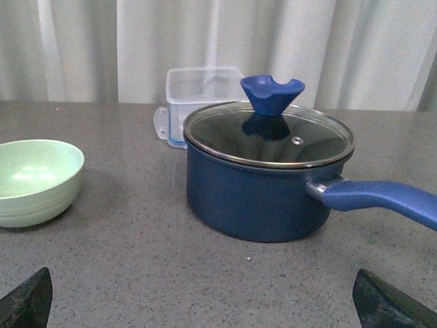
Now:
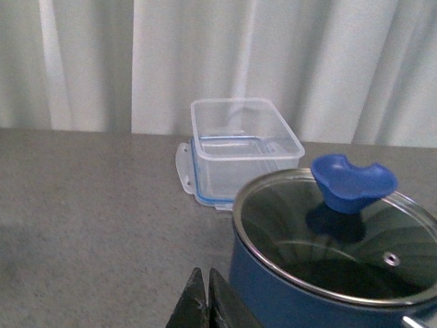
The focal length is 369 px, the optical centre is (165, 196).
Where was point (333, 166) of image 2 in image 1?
[259, 82]
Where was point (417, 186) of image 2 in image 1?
[364, 136]
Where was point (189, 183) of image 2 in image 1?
[163, 132]
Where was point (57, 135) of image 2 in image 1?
[52, 105]
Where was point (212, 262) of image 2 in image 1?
[176, 182]
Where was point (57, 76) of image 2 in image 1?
[52, 51]
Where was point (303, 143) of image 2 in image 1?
hidden
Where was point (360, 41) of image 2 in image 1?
[313, 13]
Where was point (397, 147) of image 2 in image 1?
[355, 111]
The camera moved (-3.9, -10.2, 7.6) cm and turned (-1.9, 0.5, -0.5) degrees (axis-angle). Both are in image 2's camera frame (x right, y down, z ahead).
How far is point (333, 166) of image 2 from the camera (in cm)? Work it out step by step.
Same point in image 1: (259, 82)
Lens distortion: small
Corrected for the turn = (259, 82) rotated by (1.9, -0.5, 0.5) degrees = (258, 70)
Parallax in y = 70 - 166 = -96 px
Pixels from centre = 70 - 196 = -126 px
Depth = (focal length × move down - pixels from centre × move ahead) / parallax = (369 × (-10.2) - (-126) × 7.6) / (-96) = (-3763.8 - (-957.6)) / (-96) = -2806.2 / (-96) = 29.2 cm
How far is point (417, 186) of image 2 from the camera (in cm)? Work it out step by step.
Same point in image 1: (364, 136)
Lens distortion: small
Corrected for the turn = (364, 136) rotated by (1.9, -0.5, 0.5) degrees = (362, 125)
Parallax in y = 125 - 186 = -61 px
Pixels from centre = 125 - 196 = -71 px
Depth = (focal length × move down - pixels from centre × move ahead) / parallax = (369 × (-10.2) - (-71) × 7.6) / (-61) = (-3763.8 - (-539.6)) / (-61) = -3224.2 / (-61) = 52.9 cm
